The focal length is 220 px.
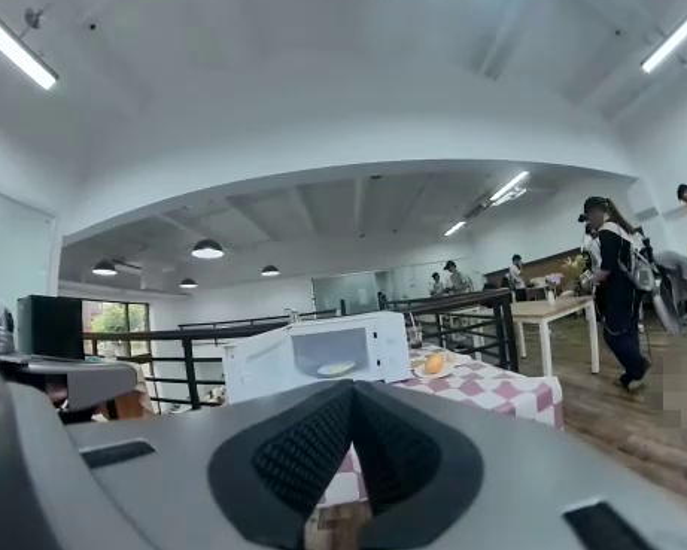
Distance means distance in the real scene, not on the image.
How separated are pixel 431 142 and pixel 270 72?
181.6cm

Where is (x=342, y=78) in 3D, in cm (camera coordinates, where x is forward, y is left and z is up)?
(179.5, 2.5, 195.7)

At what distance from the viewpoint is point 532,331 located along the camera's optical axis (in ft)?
9.131

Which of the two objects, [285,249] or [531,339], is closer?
[531,339]

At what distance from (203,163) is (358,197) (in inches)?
114.62

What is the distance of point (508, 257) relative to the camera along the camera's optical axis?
4.427 m

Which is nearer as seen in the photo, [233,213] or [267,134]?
[267,134]

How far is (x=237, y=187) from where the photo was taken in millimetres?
1761

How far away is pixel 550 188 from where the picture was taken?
3456mm

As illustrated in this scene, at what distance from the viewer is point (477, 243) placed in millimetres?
4961

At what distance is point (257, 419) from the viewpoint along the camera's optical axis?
2.55 inches

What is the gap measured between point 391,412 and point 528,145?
286.4 centimetres

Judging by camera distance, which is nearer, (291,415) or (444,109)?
(291,415)

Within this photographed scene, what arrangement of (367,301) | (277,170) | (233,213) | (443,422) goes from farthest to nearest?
(367,301)
(233,213)
(277,170)
(443,422)

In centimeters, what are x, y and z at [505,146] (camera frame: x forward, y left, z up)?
(171.4, -158.9, 124.6)

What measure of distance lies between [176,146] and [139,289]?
456.9 cm

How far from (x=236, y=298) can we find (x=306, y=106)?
14.856 feet

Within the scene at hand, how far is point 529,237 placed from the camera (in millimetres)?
4021

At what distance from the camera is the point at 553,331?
2.831 m

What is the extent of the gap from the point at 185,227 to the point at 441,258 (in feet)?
18.367

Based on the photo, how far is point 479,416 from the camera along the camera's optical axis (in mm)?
63

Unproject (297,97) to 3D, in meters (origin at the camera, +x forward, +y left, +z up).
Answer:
(1.774, 0.449, 1.682)

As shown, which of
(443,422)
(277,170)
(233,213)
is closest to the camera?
(443,422)
